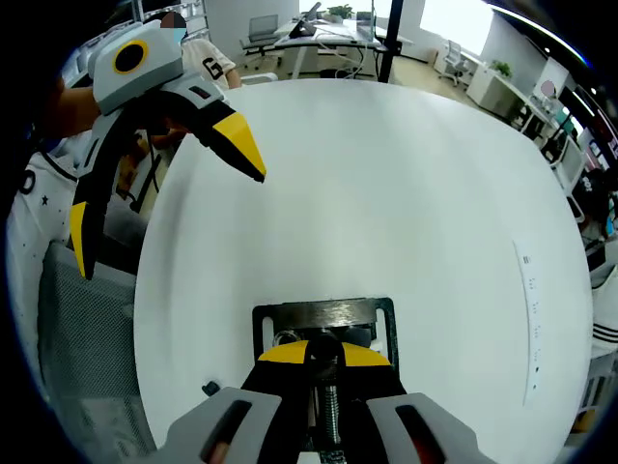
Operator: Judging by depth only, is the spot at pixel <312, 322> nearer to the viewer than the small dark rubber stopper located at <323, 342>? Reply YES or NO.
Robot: NO
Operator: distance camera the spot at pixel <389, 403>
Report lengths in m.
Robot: 0.048 meters
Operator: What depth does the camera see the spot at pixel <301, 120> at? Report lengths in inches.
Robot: 12.1 inches
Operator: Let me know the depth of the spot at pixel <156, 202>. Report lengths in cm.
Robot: 24.4 centimeters
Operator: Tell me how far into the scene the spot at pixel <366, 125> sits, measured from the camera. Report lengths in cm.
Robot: 30.4 centimeters
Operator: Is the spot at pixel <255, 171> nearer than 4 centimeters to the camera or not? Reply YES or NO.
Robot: NO
